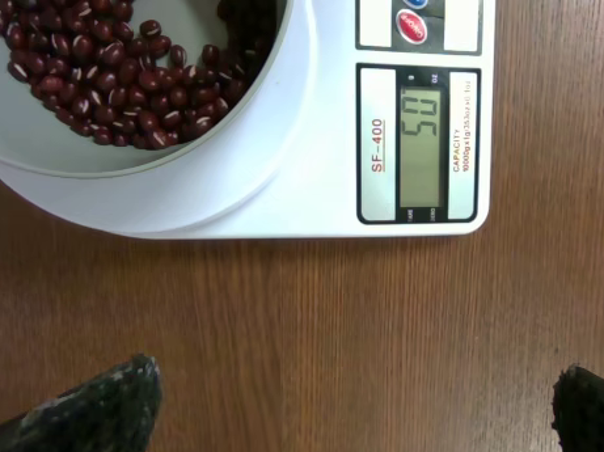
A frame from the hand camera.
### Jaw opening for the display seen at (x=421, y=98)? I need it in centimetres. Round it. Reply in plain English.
Roughly 2 centimeters.

